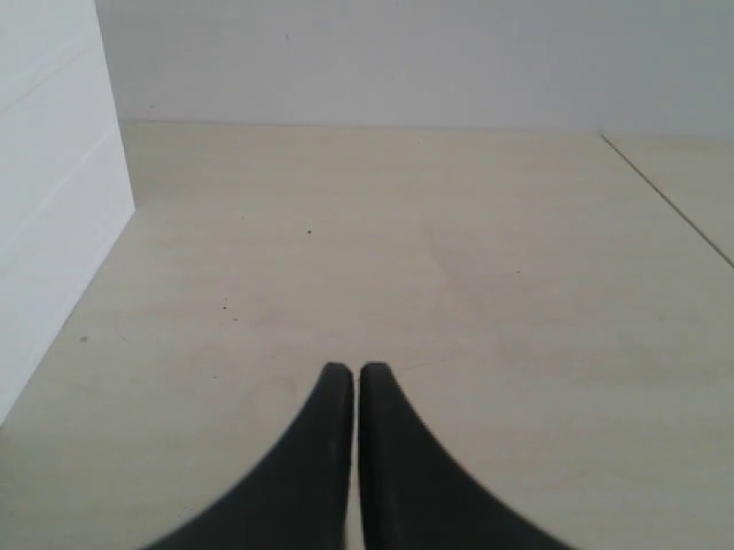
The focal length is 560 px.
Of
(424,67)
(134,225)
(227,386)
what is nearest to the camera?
(227,386)

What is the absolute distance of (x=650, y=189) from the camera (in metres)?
0.562

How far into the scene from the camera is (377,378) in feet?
0.354

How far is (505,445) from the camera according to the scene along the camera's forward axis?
29.4 centimetres

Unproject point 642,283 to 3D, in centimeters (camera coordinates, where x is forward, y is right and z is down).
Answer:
(42.5, 20.7, 2.4)

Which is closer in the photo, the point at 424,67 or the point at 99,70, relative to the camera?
the point at 99,70

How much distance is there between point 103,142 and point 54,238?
9.2 centimetres

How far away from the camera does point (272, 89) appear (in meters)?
0.635

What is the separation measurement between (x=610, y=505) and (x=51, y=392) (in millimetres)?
291

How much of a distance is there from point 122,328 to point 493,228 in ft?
0.974

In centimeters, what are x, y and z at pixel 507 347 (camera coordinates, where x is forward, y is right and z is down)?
(35.7, 8.9, 6.1)

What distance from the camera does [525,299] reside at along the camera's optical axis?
0.400 m

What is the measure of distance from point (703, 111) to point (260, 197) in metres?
0.537

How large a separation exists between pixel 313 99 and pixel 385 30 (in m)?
0.109

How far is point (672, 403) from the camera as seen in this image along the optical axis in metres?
0.326

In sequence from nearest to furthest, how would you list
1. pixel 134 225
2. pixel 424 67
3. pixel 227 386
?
1. pixel 227 386
2. pixel 134 225
3. pixel 424 67

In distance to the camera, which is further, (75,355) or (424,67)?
(424,67)

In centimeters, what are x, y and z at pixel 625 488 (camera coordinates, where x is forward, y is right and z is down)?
(27.8, 12.6, 11.5)

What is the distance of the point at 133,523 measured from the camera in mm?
249

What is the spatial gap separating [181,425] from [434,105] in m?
0.480

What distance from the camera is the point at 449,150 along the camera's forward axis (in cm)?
61.5

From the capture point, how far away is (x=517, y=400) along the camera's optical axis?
0.320 m

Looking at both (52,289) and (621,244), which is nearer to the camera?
(52,289)
